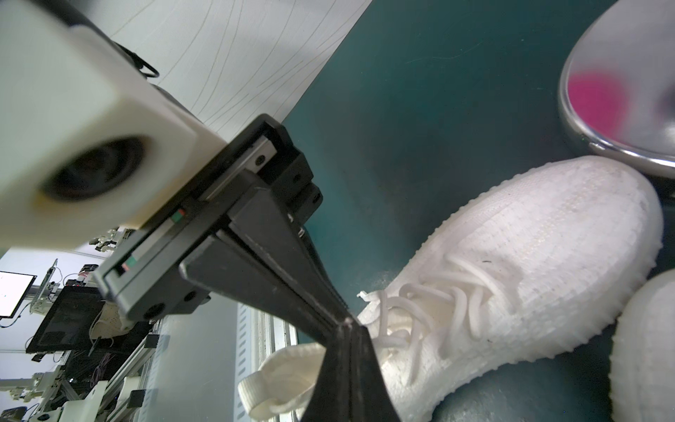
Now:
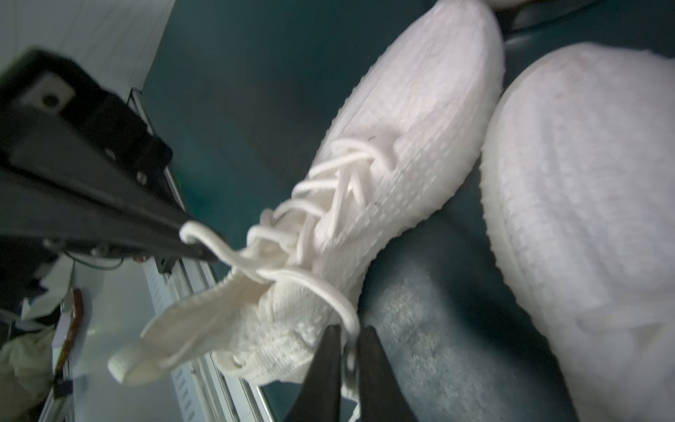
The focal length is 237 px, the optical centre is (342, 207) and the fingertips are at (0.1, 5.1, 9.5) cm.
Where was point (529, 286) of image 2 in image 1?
out of view
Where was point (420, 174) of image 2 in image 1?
[539, 323]
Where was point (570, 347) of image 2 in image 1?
out of view
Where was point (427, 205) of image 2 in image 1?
[538, 352]
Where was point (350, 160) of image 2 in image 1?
[466, 282]
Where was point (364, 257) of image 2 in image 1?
[460, 381]
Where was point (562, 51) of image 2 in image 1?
out of view
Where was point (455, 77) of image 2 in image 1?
[598, 241]
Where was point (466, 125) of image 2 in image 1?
[604, 291]
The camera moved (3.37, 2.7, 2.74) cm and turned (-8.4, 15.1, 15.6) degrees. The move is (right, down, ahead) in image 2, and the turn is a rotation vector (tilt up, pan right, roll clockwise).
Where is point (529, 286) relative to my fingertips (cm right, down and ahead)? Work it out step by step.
In image 1: out of view, so can't triangulate
Depth: about 9.2 cm
Right of the camera: about 7.3 cm
Down from the camera: about 2.9 cm
From the fingertips = (right, down, depth) - fingertips = (7.3, 2.9, 9.2) - (0.1, 5.1, 9.5) = (7.2, -2.2, -0.3) cm
Between the fingers? no
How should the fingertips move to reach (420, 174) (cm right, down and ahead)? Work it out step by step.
In image 1: (539, 323)
Lens distortion: small, but non-square pixels can throw off triangulation
Depth: about 11.9 cm
Right of the camera: about 4.0 cm
Down from the camera: about -1.5 cm
From the fingertips = (right, down, depth) - fingertips = (4.0, -1.5, 11.9) - (0.1, 5.1, 9.5) = (3.9, -6.6, 2.4) cm
Between the fingers? no
